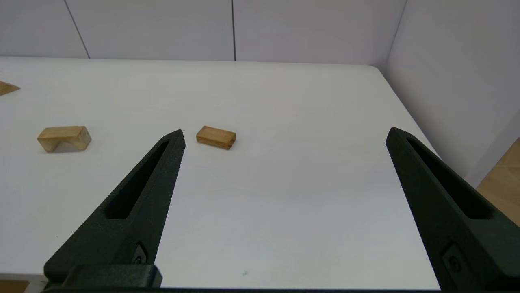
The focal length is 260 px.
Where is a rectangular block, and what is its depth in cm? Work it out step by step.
Pixel: (213, 136)
Edge pixels: (197, 132), (234, 141)
Size in the image = sqrt((234 - 197)**2 + (141 - 132)**2) = 38 px
True size ~ 5.9 cm
Distance from the camera = focal length * true size / size in the image = 260 * 5.9 / 38 = 40.4 cm
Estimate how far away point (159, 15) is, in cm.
59.1
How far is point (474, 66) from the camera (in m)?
0.374
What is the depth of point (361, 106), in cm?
50.5
